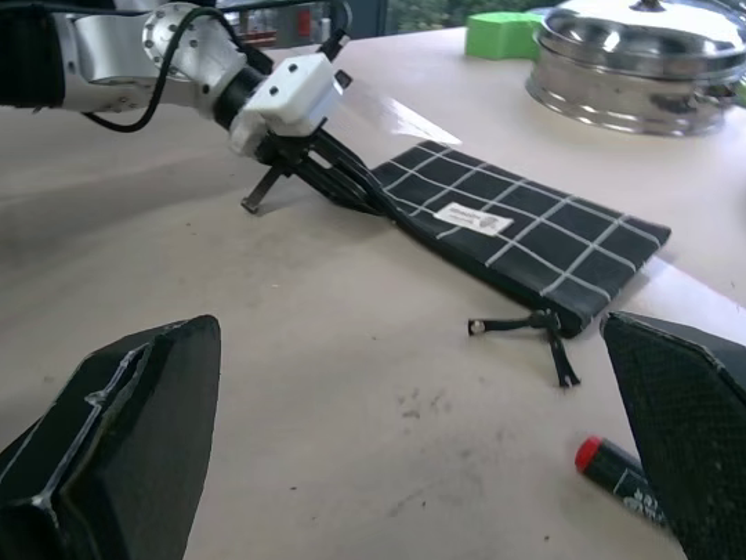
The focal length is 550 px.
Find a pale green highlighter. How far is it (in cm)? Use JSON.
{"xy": [502, 35], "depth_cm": 67.7}
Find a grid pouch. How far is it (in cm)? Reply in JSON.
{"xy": [557, 252], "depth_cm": 32.9}
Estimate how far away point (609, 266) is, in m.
0.320
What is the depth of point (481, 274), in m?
0.319
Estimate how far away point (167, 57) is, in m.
0.329
